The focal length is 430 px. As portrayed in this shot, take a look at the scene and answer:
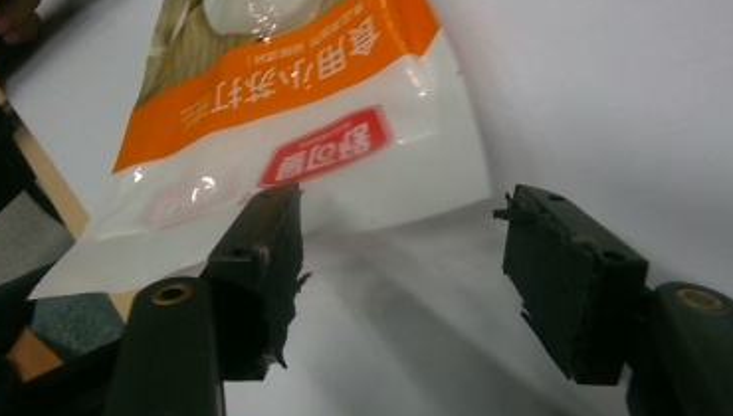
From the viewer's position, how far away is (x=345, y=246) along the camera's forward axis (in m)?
0.15

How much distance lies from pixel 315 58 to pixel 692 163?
13.6 cm

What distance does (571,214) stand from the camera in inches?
3.22

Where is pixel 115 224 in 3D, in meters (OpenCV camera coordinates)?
(-0.108, 0.007, 0.184)

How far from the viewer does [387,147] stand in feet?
0.47

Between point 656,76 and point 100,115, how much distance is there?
253 mm

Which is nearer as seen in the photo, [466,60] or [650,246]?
[650,246]

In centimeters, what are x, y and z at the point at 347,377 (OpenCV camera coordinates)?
(-0.6, 5.1, 13.1)

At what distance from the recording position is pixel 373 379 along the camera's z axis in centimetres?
12.8

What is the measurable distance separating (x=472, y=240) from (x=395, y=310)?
32 millimetres

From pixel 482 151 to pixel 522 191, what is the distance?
0.154 feet

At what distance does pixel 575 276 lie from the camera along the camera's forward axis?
7.3 centimetres

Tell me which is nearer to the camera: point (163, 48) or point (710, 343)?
point (710, 343)

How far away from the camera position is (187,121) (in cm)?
19.3

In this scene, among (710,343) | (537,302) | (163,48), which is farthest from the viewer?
(163,48)

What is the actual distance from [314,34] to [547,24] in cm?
9.5

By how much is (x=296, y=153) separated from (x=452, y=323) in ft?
0.27

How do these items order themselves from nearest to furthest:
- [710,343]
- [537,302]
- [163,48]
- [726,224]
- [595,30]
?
[710,343], [537,302], [726,224], [595,30], [163,48]

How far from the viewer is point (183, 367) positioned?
0.06 meters

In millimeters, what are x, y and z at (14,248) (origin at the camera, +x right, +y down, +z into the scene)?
(-1112, 128, 1341)

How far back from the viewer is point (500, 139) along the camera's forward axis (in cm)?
14.6

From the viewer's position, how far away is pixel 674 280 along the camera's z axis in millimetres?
114

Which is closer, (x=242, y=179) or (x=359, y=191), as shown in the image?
(x=359, y=191)
